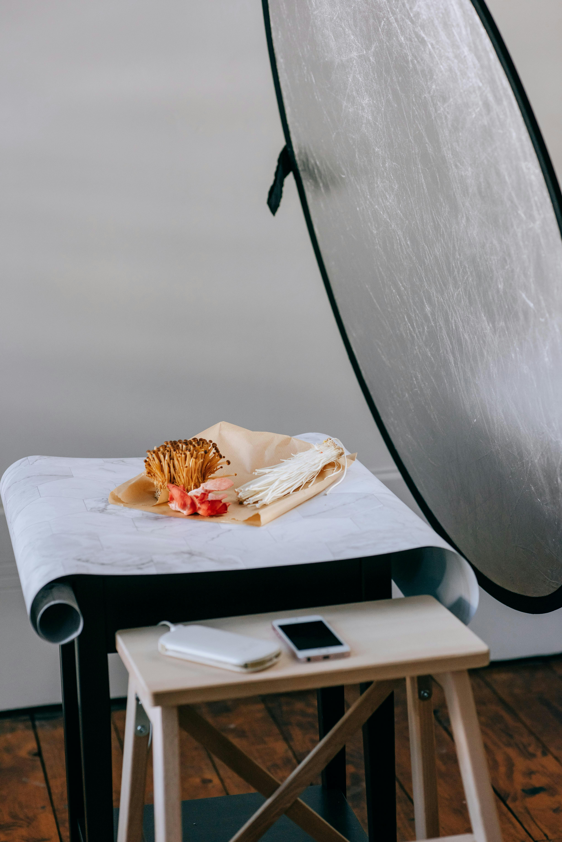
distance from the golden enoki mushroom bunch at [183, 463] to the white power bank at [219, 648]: 0.4 m.
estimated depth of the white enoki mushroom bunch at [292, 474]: 1.6 m.
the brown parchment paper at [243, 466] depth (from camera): 1.7 m.
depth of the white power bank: 1.2 m.
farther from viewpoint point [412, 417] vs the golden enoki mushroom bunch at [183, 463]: Point [412, 417].
